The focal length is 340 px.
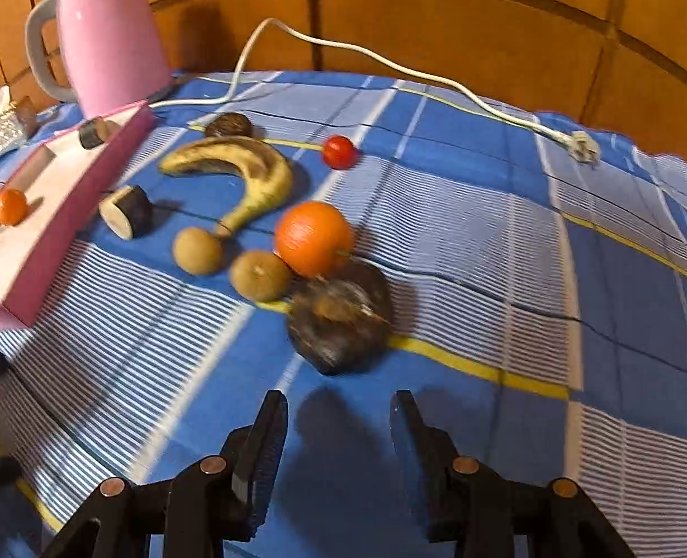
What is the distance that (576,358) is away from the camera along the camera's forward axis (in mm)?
147

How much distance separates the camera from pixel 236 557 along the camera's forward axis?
89mm

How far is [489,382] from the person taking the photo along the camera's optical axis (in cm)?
14.1

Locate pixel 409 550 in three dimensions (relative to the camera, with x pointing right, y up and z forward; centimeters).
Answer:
(2.4, -9.6, 9.3)

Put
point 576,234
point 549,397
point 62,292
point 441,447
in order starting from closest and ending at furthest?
point 441,447 < point 549,397 < point 62,292 < point 576,234

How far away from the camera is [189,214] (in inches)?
8.53

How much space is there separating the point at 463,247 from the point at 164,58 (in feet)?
1.542

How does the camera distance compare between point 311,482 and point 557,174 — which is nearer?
point 311,482

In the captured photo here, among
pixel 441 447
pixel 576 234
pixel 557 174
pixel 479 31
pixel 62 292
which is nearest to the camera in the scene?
pixel 441 447

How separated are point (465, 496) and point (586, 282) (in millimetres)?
179

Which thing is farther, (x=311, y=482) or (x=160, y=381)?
(x=160, y=381)

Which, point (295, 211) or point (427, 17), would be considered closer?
point (295, 211)

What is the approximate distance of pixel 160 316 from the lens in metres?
0.162

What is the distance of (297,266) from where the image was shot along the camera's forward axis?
16.5 centimetres

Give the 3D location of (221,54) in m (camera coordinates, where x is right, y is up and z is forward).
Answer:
(-0.196, 0.373, 0.451)

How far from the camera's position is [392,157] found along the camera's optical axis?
26.1 centimetres

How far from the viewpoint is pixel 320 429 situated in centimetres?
12.7

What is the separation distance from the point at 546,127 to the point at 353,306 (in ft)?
1.066

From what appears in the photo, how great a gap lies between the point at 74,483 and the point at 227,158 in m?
0.224

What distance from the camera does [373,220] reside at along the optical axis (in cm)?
21.0

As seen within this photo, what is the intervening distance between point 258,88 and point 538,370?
16.61 inches

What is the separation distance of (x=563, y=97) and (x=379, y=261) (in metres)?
0.389

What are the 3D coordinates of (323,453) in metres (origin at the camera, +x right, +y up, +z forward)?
(-0.008, -0.067, 0.120)
